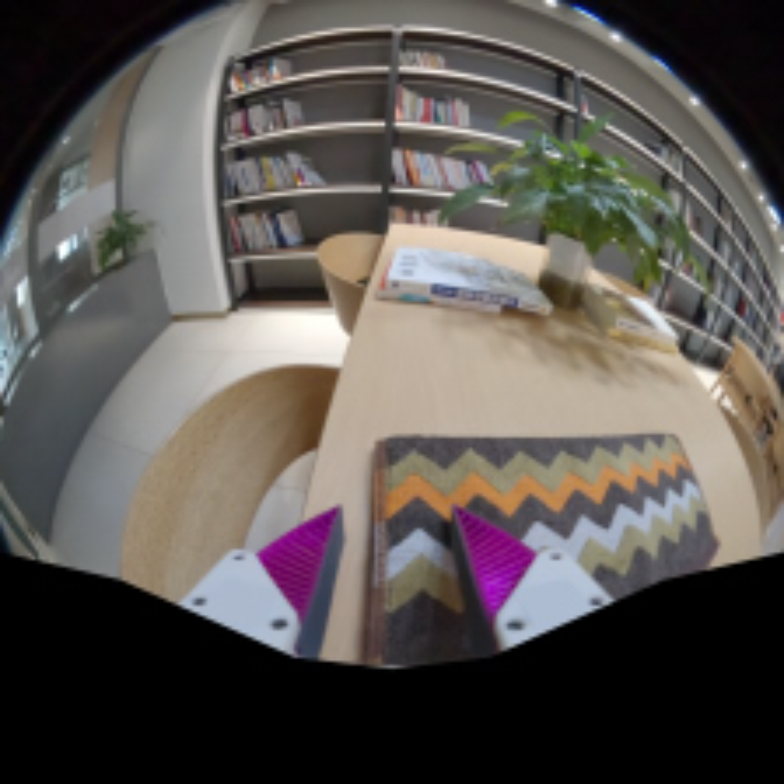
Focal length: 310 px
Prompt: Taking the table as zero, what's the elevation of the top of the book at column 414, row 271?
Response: approx. 1.5 inches

